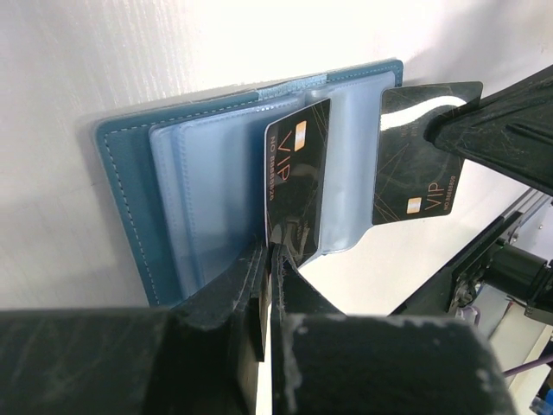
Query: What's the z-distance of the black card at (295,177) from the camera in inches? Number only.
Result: 5.7
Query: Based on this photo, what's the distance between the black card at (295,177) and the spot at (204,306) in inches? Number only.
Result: 3.2
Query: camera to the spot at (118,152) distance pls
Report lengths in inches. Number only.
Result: 4.1
